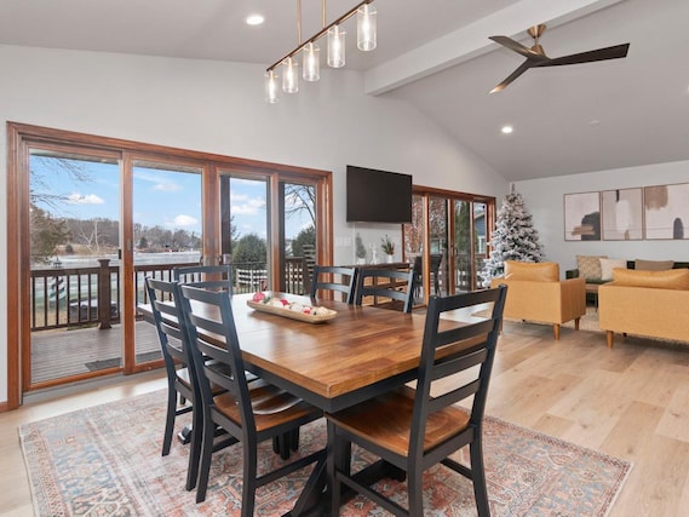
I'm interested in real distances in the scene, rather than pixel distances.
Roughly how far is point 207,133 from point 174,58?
0.68 m

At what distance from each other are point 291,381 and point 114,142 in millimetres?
2975

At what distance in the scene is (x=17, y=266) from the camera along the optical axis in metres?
2.92

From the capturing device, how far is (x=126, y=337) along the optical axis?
3.48 metres

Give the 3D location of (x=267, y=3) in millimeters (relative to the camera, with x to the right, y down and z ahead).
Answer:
(-580, -1915, 3010)

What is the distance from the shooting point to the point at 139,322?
3728 millimetres

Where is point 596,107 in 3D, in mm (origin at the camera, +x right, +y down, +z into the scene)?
(3523, -2117, 5568)

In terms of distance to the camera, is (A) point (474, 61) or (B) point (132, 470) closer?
(B) point (132, 470)

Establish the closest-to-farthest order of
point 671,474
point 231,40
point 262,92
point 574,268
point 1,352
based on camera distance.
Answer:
1. point 671,474
2. point 1,352
3. point 231,40
4. point 262,92
5. point 574,268

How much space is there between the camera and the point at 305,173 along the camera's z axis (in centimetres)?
479

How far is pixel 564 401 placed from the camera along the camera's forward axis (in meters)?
2.82

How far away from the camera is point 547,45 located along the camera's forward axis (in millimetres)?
4573

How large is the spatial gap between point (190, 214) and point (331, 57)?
229 centimetres

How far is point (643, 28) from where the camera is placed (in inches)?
164

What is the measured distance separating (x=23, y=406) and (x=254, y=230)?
2.43 metres

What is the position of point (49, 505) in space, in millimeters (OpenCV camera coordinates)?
(-1298, 1086, 1776)

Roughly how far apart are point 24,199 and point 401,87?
4555 mm

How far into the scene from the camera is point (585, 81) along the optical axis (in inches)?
201

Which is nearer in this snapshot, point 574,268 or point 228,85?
point 228,85

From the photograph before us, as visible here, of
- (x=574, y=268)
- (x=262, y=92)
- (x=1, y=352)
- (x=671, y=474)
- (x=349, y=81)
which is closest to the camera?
(x=671, y=474)

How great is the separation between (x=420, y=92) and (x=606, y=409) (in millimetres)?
4659

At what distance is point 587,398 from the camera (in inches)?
113
